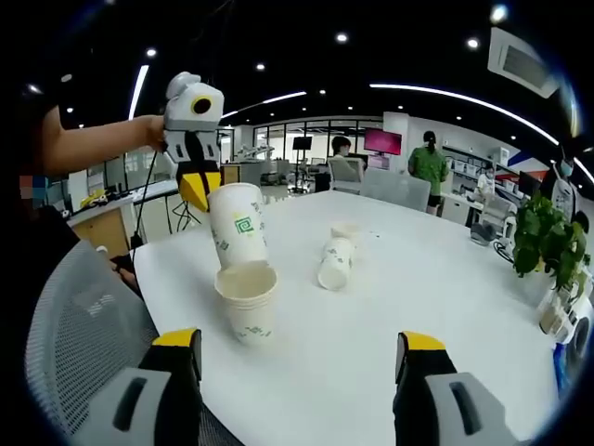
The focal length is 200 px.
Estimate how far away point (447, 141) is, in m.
3.44
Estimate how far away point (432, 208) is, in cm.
209.1
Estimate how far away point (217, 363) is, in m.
0.20
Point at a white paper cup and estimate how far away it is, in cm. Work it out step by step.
Position in the image: (332, 273)
Edges: (322, 260), (351, 267)
Size in pixels = sqrt((351 - 322)^2 + (267 - 260)^2) = 30 px
True size: about 5.4 cm
Distance = focal length * true size / size in pixels = 200 * 5.4 / 30 = 36.0 cm
